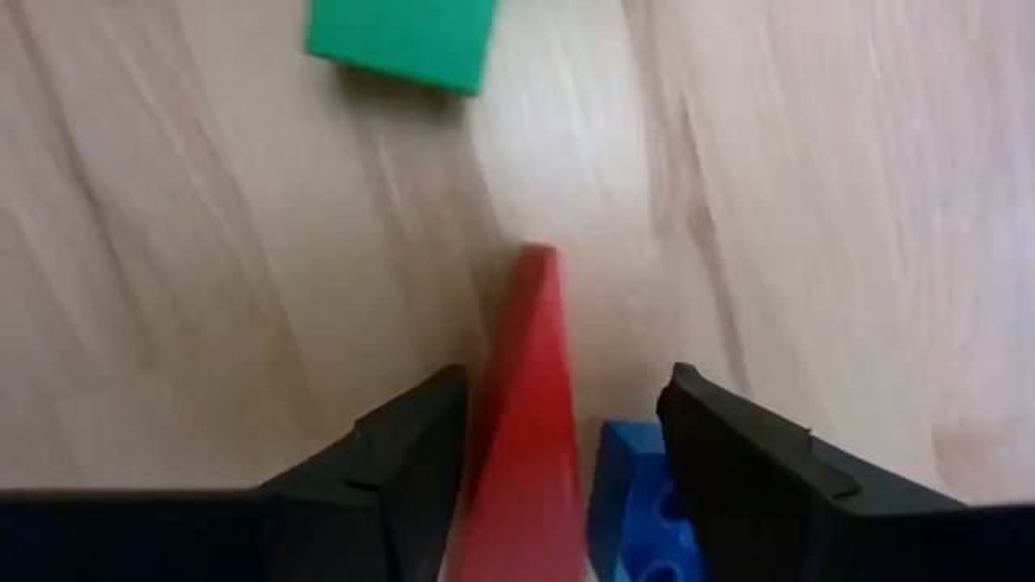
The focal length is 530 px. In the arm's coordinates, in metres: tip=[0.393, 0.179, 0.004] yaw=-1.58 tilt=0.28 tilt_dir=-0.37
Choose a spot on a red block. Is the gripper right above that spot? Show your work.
Red block: pixel (526, 422)
Spot straight below the gripper: (563, 375)
Offset right in the image ≈ -0.011 m
Offset up in the image ≈ -0.001 m
Image right, in the arm's axes = (cos(yaw), sin(yaw)) = (cos(-1.58), sin(-1.58)) = (-0.009, -1.000)
Image up, in the arm's axes = (-sin(yaw), cos(yaw)) = (1.000, -0.009)
Move = offset right · image right + offset up · image up = -0.011 · (-0.009, -1.000) + (-0.001) · (1.000, -0.009) = (-0.001, 0.011) m
New position = tip + move = (0.393, 0.179) + (-0.001, 0.011) = (0.392, 0.190) m
Length of the move = √((-0.001)² + 0.011²) = 0.011 m
Lined up (within 0.02 m)? 0.011 < 0.02, so yes
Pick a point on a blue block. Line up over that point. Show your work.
Blue block: pixel (629, 484)
Spot straight below the gripper: (563, 375)
Offset right in the image ≈ 0.010 m
Offset up in the image ≈ -0.017 m
Image right, in the arm's axes = (cos(yaw), sin(yaw)) = (cos(-1.58), sin(-1.58)) = (-0.009, -1.000)
Image up, in the arm's axes = (-sin(yaw), cos(yaw)) = (1.000, -0.009)
Move = offset right · image right + offset up · image up = 0.010 · (-0.009, -1.000) + (-0.017) · (1.000, -0.009) = (-0.017, -0.010) m
New position = tip + move = (0.393, 0.179) + (-0.017, -0.010) = (0.376, 0.169) m
Length of the move = √((-0.017)² + (-0.010)²) = 0.01972 m
Lined up before moving (within 0.02 m)? 0.01972 < 0.02, so yes
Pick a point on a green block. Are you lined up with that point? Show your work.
Green block: pixel (405, 39)
Spot straight below the gripper: (563, 375)
Offset right in the image ≈ -0.031 m
Offset up in the image ≈ 0.064 m
Image right, in the arm's axes = (cos(yaw), sin(yaw)) = (cos(-1.58), sin(-1.58)) = (-0.009, -1.000)
Image up, in the arm's axes = (-sin(yaw), cos(yaw)) = (1.000, -0.009)
Move = offset right · image right + offset up · image up = -0.031 · (-0.009, -1.000) + 0.064 · (1.000, -0.009) = (0.064, 0.030) m
New position = tip + move = (0.393, 0.179) + (0.064, 0.030) = (0.457, 0.209) m
Length of the move = √(0.064² + 0.030²) = 0.071 m
Lined up (within 0.02 m)? 0.071 ≥ 0.02, so no
